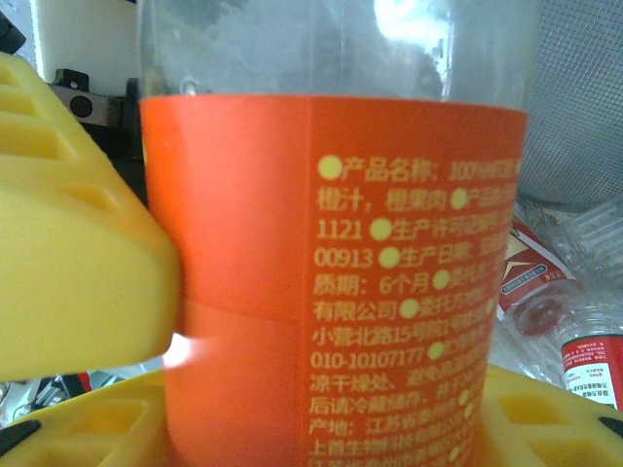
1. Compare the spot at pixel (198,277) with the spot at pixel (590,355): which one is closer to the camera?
The nearer one is the spot at pixel (198,277).
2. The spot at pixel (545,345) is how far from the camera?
12.6 inches.
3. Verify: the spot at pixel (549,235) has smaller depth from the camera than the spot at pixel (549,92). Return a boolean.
false
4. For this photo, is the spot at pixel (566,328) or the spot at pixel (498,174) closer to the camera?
The spot at pixel (498,174) is in front.
